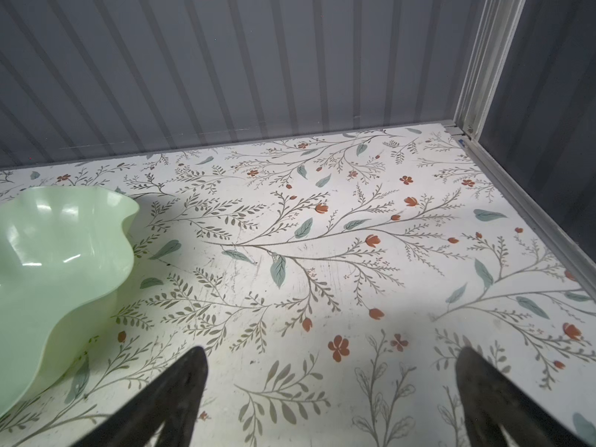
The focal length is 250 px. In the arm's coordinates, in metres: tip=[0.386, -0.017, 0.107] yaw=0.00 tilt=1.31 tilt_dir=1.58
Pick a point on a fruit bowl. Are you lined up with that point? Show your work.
Fruit bowl: at (60, 255)
Spot straight below the gripper: (338, 425)
Gap right in the picture: about -0.272 m
Gap up in the picture: about 0.129 m
Picture right, in the arm's axes = (cos(yaw), sin(yaw)) = (cos(0.00), sin(0.00)) = (1.000, 0.000)
Picture up, in the arm's axes = (-sin(yaw), cos(yaw)) = (0.000, 1.000)
Move = gap right * picture right + gap up * picture up = -0.272 * (1.000, 0.000) + 0.129 * (0.000, 1.000) = (-0.272, 0.129) m
Goal = tip + move = (0.386, -0.017) + (-0.272, 0.129) = (0.114, 0.112) m
Distance to move = sqrt((-0.272)^2 + 0.129^2) = 0.301 m
Lined up (within 0.02 m)? 0.301 >= 0.02, so no
